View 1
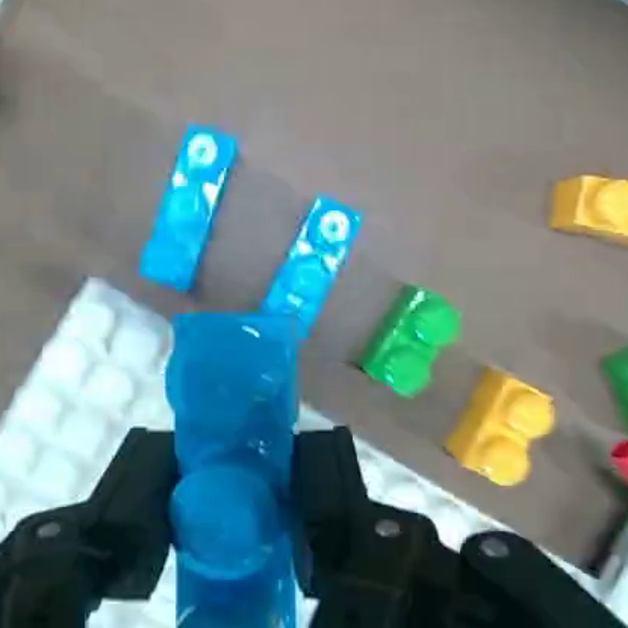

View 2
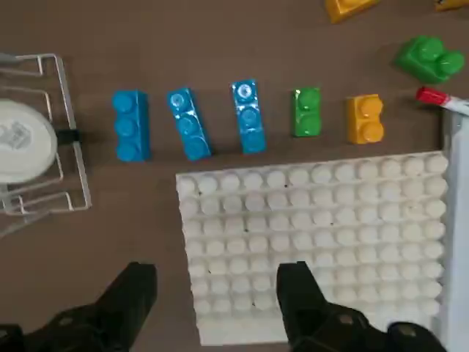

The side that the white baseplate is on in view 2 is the right.
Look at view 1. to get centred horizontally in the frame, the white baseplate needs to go right.
